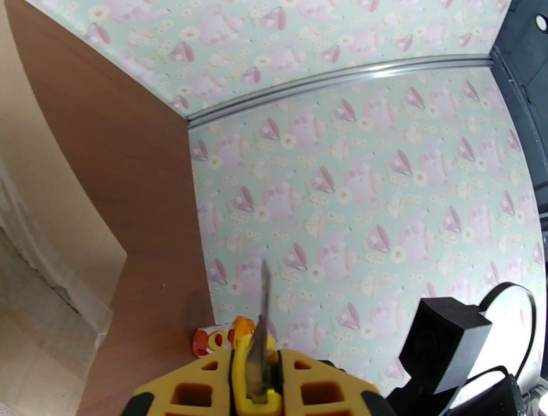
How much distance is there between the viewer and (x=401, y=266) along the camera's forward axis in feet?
1.972

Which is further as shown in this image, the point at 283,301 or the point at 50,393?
the point at 283,301

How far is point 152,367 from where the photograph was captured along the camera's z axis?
37.8cm

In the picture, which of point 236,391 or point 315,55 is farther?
point 315,55

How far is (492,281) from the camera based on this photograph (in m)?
0.523

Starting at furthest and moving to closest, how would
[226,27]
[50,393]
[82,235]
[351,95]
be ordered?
1. [351,95]
2. [226,27]
3. [82,235]
4. [50,393]

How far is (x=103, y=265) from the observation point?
15.6cm

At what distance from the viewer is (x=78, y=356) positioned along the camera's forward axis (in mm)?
112

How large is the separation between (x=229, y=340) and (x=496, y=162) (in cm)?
78.7

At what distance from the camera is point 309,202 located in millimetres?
677

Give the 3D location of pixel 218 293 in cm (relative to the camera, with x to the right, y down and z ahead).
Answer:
(-10.3, 19.5, 70.2)

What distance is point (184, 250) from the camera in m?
0.570

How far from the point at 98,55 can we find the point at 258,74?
0.385m

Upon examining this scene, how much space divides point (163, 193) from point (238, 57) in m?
0.335

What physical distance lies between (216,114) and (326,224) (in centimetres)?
40.6

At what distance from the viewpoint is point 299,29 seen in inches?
19.61

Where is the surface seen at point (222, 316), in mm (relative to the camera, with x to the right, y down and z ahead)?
(-91, 251, 690)

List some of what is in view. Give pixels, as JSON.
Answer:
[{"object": "bare blade", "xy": [264, 302]}]
